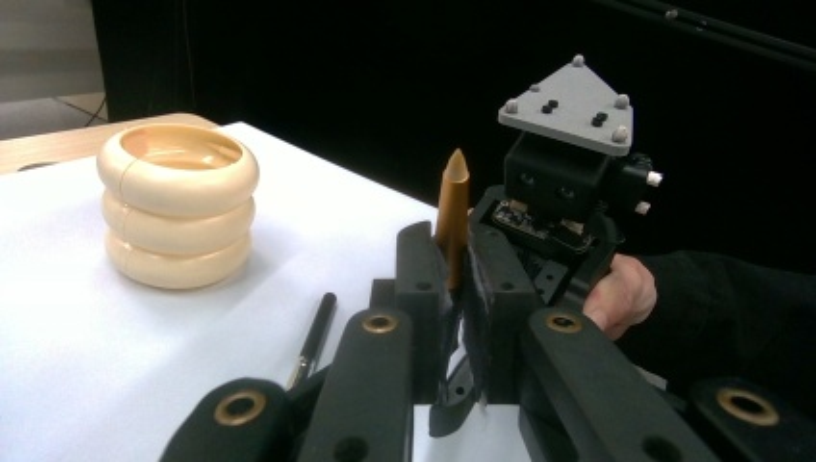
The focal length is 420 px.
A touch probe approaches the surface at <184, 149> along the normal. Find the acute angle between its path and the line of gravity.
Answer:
87 deg
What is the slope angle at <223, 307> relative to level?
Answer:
0 deg
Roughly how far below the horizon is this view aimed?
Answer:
29 deg
